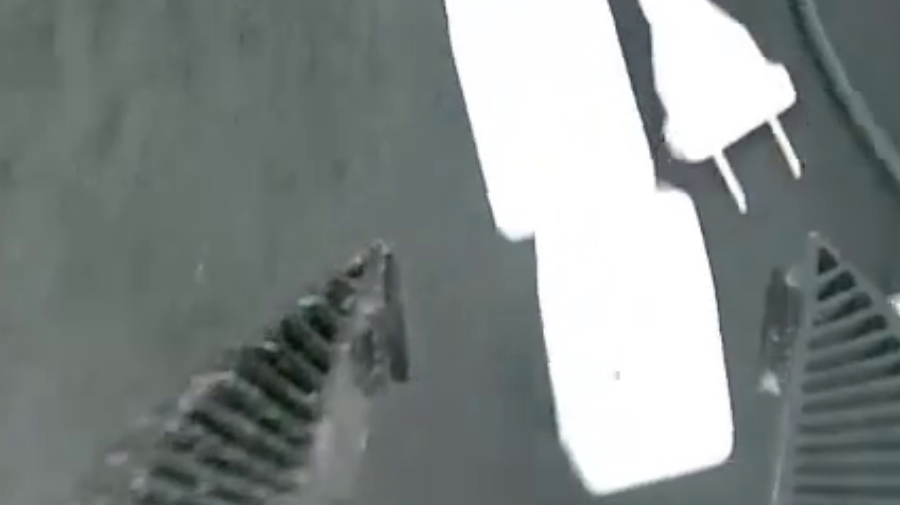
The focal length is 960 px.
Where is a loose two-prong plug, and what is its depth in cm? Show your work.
Location: (714, 75)
Opposite edges: (660, 103), (743, 27)
Span in pixels = √((743 - 660)² + (103 - 27)²) = 113 px
Real span ≈ 2.1 cm
Depth = focal length × real span / span in pixels = 960 × 2.1 / 113 = 17.8 cm
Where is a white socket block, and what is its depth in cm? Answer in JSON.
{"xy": [639, 361], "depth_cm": 19.2}
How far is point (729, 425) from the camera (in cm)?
20.3
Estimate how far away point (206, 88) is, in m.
0.172
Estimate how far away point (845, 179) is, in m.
0.201
